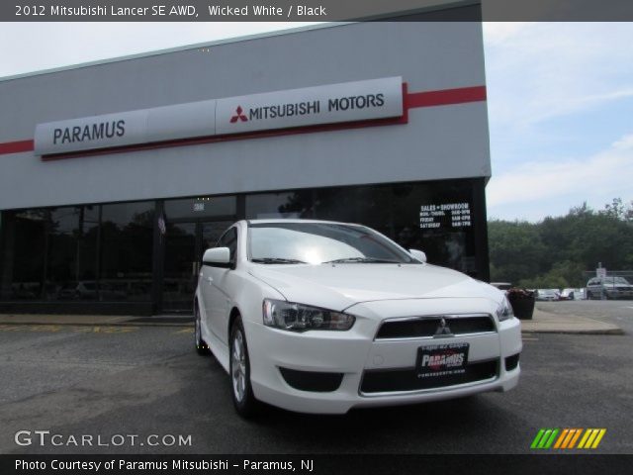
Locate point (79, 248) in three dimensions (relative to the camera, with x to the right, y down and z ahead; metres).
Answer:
(-6.49, 0.31, 13.00)

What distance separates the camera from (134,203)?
493 inches

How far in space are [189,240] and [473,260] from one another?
269 inches

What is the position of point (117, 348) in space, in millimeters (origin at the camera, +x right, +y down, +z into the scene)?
(-3042, 1698, 7246)

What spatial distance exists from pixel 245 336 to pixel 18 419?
7.10ft

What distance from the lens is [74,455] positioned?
10.2 feet

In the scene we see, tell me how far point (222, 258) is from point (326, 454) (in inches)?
76.5

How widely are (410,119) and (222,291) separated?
7.33 metres

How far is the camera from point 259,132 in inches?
449

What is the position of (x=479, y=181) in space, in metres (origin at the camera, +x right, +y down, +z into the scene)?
(3.44, -1.18, 10.05)

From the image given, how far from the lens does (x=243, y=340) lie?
3535 millimetres

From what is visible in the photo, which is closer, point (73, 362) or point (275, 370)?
point (275, 370)

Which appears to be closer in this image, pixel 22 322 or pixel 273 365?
pixel 273 365

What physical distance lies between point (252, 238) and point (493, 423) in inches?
101

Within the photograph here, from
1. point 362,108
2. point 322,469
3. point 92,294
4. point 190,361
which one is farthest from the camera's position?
point 92,294

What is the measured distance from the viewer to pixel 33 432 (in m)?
3.57

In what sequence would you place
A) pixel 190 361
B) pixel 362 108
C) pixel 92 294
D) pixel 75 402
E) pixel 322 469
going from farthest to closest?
pixel 92 294
pixel 362 108
pixel 190 361
pixel 75 402
pixel 322 469

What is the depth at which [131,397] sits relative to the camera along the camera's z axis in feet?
14.6

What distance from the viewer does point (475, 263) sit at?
9953 mm

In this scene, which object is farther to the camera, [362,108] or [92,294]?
[92,294]

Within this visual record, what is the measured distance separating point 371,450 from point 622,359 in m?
4.56

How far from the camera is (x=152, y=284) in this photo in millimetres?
12094

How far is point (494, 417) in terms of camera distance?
3611 millimetres
